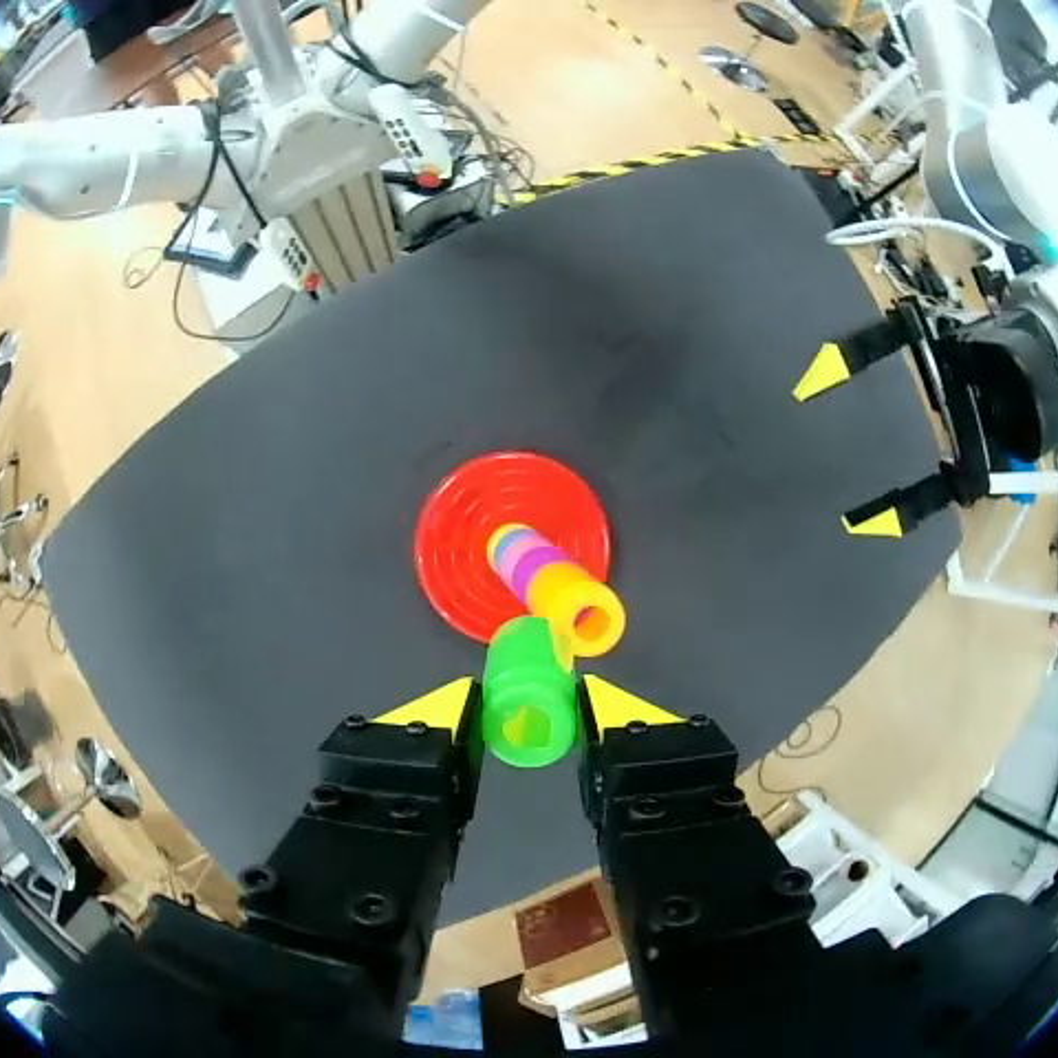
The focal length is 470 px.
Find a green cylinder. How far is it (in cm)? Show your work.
Location: (530, 682)
Opposite edges: (483, 691), (574, 691)
Span in pixels = 574 - 483 = 91 px
Actual span ≈ 2.3 cm
Depth = focal length * actual span / span in pixels = 470 * 2.3 / 91 = 11.9 cm
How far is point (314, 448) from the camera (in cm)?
39.1
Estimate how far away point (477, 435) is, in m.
0.407
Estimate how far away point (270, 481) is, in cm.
38.7
